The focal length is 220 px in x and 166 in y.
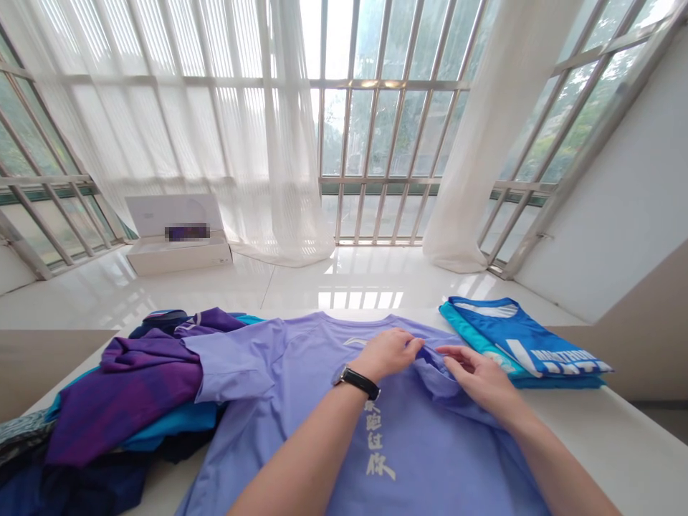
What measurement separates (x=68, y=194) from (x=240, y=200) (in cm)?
66.4

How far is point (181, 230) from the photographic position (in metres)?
0.961

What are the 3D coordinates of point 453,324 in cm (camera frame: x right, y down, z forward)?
(23.5, 19.2, 52.3)

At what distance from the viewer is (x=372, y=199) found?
3.495 feet

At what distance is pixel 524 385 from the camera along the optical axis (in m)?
0.406

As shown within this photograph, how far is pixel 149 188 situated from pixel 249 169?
0.487 meters

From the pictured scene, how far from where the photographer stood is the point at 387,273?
1367mm

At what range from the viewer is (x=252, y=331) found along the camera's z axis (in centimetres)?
42.5

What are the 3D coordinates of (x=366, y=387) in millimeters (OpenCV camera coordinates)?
(29, 228, 304)

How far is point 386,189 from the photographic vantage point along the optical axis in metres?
1.057

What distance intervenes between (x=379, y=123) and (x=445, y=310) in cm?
96.6

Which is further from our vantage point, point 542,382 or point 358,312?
point 358,312

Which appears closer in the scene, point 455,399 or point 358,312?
point 455,399

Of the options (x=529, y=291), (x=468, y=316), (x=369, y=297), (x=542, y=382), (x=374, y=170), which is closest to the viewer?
(x=542, y=382)

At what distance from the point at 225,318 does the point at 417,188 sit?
3.619 ft

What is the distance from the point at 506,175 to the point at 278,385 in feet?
3.651

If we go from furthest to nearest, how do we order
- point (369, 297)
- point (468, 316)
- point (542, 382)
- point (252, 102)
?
1. point (369, 297)
2. point (252, 102)
3. point (468, 316)
4. point (542, 382)

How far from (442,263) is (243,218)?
3.022 ft

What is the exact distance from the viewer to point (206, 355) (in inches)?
12.17

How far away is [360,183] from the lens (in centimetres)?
101.7

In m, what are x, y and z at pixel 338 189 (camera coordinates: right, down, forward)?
(-0.030, -0.416, 1.024)

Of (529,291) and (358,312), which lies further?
(358,312)

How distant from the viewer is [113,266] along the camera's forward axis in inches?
40.55
